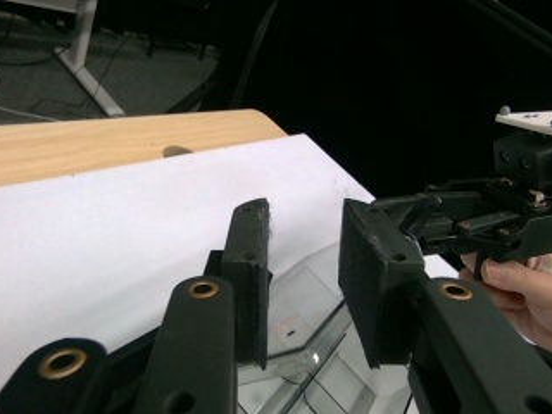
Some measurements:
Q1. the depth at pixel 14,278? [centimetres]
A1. 24.0 centimeters

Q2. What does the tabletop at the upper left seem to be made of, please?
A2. The tabletop seems to be made of light-coloured wood or a wood-look material.

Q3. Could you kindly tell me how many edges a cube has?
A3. A cube has twelve edges.

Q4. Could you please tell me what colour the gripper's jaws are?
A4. The gripper's jaws are black.

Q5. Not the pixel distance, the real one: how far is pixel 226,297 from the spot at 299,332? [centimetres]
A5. 26.6 centimeters

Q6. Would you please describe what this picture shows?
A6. A black two-jaw gripper is held over a clear, see-through object on a white surface at the edge of a table, with a person's hand near another black mechanism on the right.

